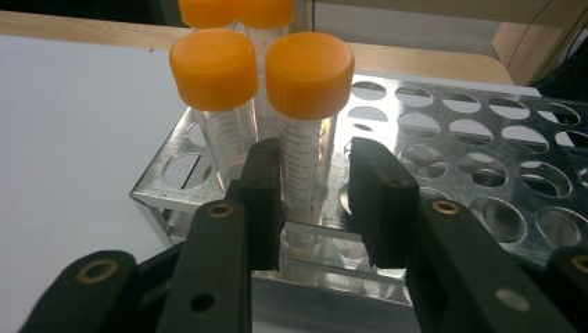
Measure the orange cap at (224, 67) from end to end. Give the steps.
Actual span ~ 1.9 cm
Opposite edges: (175, 80), (253, 60)
Span in pixels = sqrt((253 - 175)**2 + (80 - 60)**2) = 81 px
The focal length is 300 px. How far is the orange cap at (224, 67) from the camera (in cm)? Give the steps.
Distance from the camera = focal length * actual span / span in pixels = 300 * 1.9 / 81 = 7.0 cm
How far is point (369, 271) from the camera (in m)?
0.114
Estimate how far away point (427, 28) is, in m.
1.973
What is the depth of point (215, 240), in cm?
6.0
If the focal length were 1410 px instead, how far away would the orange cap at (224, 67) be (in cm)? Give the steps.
Distance from the camera = focal length * actual span / span in pixels = 1410 * 1.9 / 81 = 33.1 cm
